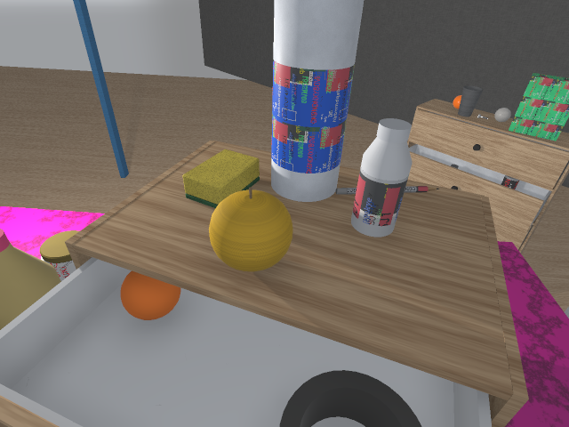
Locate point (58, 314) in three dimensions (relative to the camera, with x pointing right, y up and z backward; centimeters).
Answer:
(-21.9, -9.8, -33.4)

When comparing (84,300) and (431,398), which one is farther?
(84,300)

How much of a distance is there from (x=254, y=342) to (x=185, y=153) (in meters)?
2.65

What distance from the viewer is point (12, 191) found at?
225.5cm

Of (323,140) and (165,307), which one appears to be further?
(323,140)

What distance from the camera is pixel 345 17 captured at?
1.045 feet

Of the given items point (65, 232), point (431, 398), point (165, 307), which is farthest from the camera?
point (65, 232)

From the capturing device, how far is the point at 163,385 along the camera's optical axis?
31.3 cm

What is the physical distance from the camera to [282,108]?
37.5 cm

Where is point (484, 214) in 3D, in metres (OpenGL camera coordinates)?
(0.243, -0.002, -0.419)

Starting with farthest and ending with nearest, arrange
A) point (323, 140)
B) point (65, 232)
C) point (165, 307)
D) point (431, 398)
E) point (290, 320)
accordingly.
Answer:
point (65, 232) → point (323, 140) → point (165, 307) → point (431, 398) → point (290, 320)

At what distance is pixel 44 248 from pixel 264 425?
1.862 feet

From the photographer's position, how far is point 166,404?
300 mm

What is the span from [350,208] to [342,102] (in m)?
0.12

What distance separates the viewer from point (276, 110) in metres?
0.39

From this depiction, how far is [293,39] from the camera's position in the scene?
1.082ft

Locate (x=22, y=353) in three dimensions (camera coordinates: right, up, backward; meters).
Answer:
(-0.233, -0.125, -0.308)

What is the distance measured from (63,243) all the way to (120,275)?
0.34m

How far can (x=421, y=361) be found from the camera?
10.12 inches

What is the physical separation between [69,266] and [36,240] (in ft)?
0.98

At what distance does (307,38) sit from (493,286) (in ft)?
0.95

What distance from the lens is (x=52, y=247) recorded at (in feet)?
2.12

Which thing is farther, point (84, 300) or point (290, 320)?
point (84, 300)
